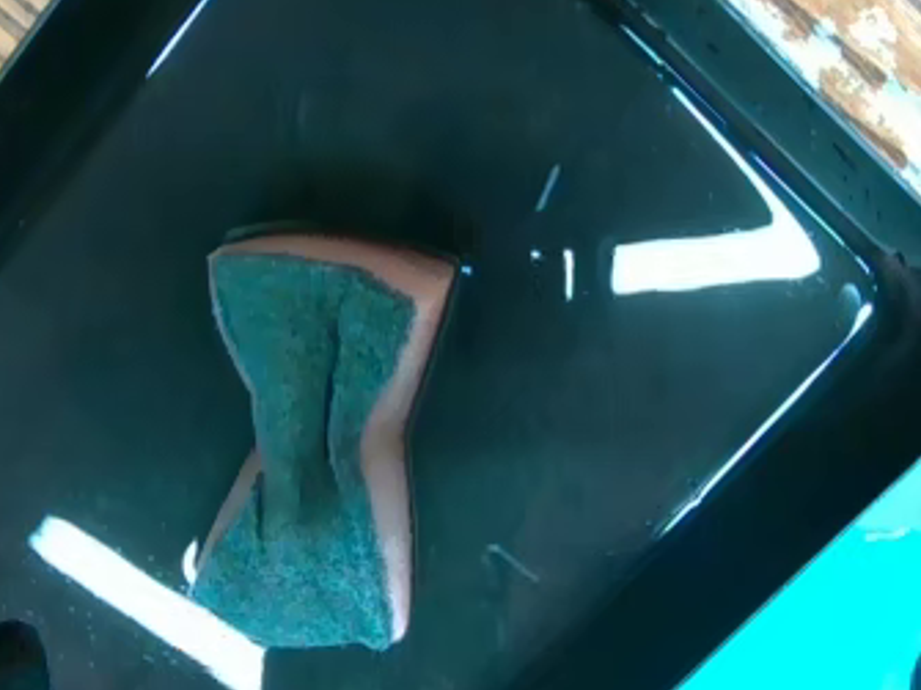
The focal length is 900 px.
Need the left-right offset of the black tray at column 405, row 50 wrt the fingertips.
left by 17 mm
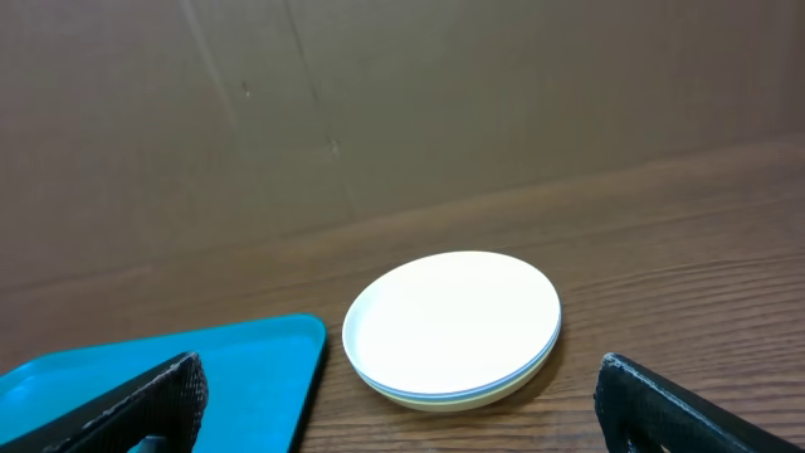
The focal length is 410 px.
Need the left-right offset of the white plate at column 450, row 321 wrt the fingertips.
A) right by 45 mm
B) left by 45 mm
A) right by 45 mm
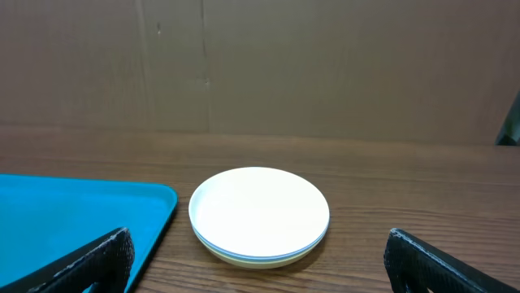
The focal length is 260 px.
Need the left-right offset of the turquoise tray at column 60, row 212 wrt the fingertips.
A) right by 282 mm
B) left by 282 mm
B) left by 282 mm
